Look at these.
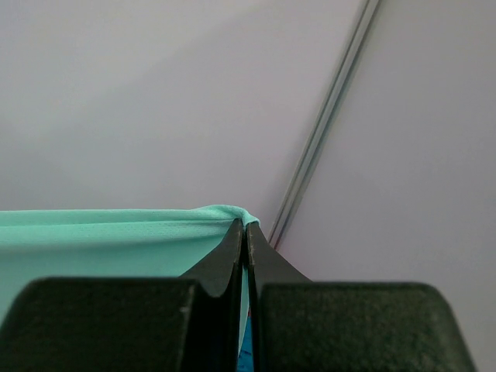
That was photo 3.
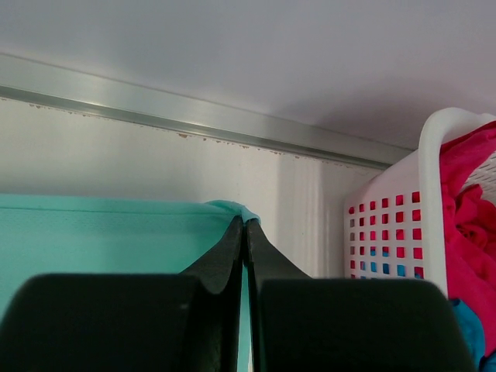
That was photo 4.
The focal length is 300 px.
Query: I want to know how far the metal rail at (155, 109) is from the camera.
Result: 21.4 centimeters
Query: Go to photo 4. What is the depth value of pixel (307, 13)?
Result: 14.1 centimeters
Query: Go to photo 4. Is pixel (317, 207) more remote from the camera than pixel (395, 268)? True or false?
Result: True
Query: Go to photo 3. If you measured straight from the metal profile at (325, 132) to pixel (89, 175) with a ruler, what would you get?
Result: 50.3 centimeters
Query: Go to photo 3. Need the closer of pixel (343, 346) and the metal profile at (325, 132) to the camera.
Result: Pixel (343, 346)
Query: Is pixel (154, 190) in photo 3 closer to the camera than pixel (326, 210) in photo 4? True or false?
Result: False
